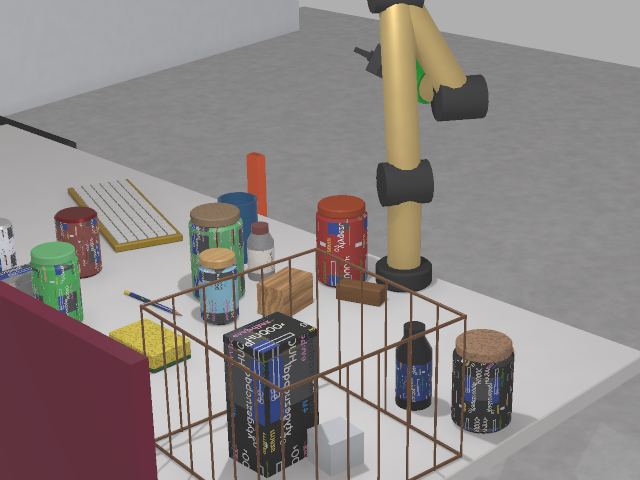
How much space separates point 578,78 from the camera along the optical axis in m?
6.188

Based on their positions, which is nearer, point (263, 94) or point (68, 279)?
point (68, 279)

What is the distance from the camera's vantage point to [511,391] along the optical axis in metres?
1.607

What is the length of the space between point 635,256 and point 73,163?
2.074 metres

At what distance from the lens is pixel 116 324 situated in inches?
76.31

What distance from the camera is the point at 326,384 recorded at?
5.721 ft

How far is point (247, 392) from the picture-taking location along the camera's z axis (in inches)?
58.97

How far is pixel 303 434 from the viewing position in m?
1.548

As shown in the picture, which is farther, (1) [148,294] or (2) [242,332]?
(1) [148,294]

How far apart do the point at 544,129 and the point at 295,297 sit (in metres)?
3.615

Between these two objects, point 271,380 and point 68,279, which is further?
point 68,279

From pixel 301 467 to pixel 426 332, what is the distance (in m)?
0.254

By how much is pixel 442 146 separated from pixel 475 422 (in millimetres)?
3632

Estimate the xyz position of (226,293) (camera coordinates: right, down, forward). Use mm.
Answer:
(-147, 84, 1906)

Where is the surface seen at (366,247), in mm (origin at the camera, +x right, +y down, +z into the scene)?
(79, 13, 2054)

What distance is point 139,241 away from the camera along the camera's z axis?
223.0 centimetres

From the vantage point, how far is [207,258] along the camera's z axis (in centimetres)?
189.5

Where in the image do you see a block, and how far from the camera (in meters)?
[280, 292], 1.923 meters
